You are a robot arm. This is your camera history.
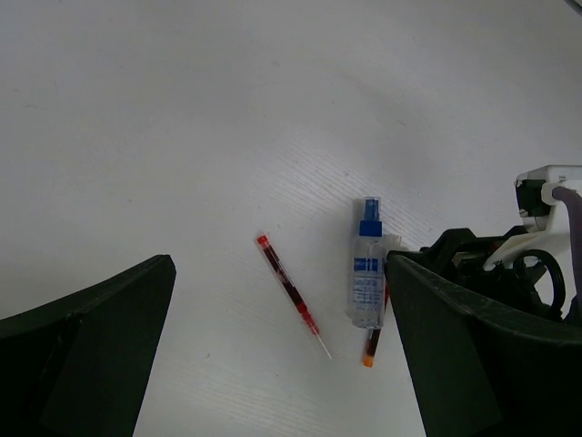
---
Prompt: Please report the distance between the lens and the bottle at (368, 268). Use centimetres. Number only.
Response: 35.4

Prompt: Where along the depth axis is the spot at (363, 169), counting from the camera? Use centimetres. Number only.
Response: 37.6

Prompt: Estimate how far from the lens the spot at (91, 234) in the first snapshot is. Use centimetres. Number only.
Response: 30.7

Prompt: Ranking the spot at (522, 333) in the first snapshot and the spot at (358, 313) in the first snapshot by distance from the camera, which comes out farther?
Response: spot at (358, 313) in the first snapshot

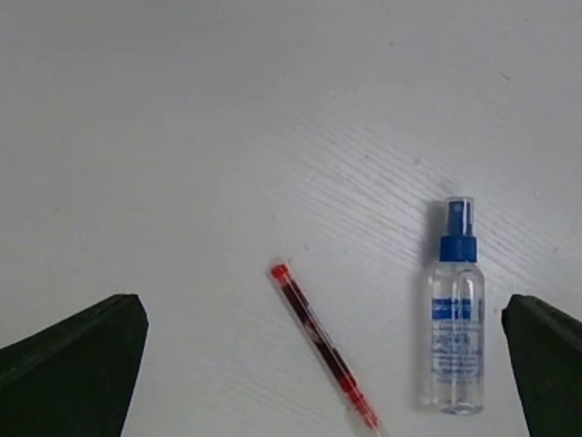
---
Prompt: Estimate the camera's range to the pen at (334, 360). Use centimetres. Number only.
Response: 35.4

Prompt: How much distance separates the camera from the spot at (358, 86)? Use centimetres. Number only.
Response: 37.5

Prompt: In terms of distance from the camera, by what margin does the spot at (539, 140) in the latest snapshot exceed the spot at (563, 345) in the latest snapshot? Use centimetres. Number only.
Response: 29.1

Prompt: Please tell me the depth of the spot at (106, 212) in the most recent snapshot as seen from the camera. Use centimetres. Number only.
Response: 34.0

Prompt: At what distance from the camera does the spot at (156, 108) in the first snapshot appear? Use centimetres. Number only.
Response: 32.3

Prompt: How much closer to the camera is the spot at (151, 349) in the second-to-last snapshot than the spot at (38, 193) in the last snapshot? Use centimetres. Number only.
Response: 20.6

